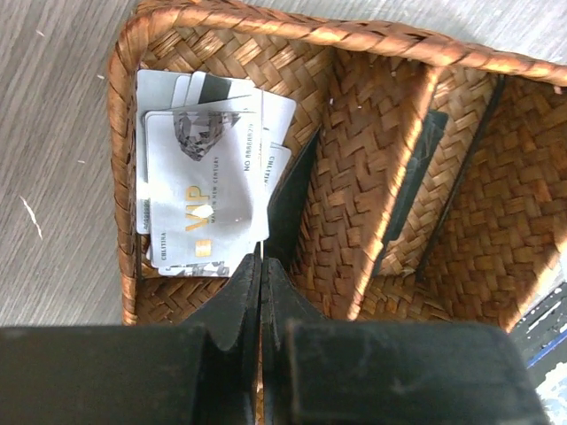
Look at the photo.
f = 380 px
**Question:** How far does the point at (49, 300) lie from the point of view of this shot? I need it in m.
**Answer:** 0.218

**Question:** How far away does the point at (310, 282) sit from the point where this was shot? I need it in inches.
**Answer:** 8.1

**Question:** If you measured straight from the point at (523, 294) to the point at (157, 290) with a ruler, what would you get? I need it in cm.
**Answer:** 18.8

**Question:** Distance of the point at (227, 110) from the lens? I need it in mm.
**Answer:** 181

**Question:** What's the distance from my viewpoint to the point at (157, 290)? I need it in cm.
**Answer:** 20.9

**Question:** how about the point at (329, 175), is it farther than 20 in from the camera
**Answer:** no

